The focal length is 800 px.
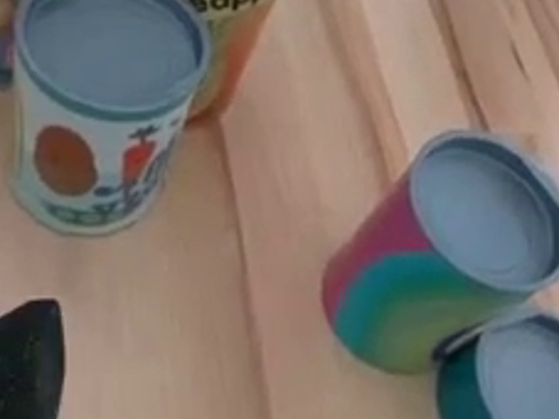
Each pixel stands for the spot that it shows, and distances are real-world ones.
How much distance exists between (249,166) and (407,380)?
0.378 feet

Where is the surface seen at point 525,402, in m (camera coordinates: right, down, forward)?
(0.095, 0.075, 0.311)

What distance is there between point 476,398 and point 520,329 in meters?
0.04

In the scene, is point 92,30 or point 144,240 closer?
point 92,30

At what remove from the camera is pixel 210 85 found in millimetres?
334

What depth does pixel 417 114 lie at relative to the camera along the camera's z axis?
411 millimetres

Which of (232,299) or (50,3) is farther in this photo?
(232,299)

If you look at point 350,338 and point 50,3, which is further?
point 350,338

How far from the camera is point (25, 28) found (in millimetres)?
258

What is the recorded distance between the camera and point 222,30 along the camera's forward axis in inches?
11.90

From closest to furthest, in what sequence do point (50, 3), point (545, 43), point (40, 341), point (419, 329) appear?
point (40, 341) < point (50, 3) < point (419, 329) < point (545, 43)

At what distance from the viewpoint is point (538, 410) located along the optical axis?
31.2 cm

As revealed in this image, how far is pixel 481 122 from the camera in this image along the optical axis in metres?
0.42

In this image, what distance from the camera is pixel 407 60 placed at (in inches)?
16.86

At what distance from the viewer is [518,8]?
48.4cm

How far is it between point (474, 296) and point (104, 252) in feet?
0.47

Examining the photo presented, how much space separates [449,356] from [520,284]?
7.2cm

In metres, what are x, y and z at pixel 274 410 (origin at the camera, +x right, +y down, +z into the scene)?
(-0.002, 0.076, 0.306)

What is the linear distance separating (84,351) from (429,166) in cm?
14.3

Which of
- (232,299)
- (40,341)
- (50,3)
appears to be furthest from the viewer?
(232,299)

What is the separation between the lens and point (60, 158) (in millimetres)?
274

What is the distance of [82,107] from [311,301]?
0.444 feet

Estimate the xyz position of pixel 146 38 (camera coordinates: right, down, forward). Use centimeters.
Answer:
(-4.6, -5.9, 27.4)
